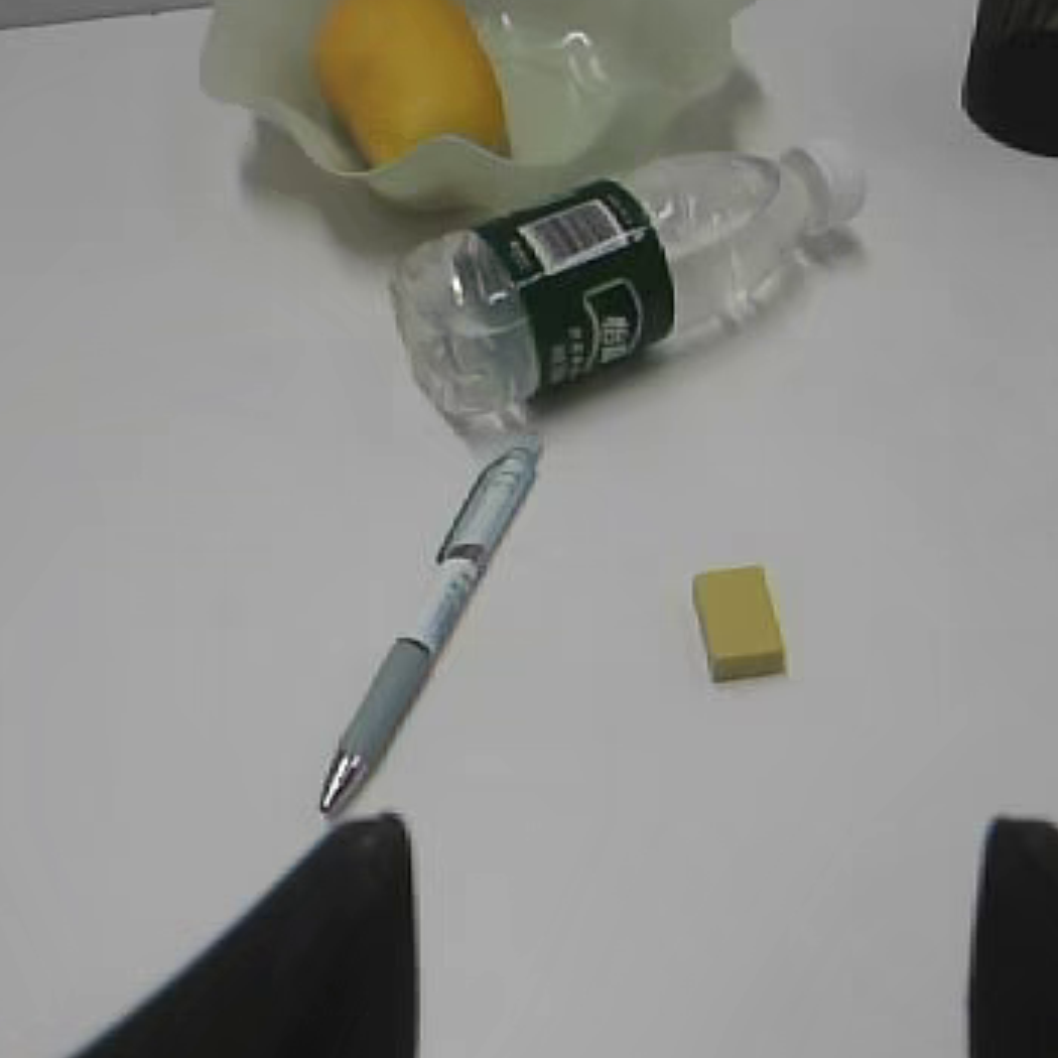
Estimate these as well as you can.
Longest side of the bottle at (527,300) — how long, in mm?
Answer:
174 mm
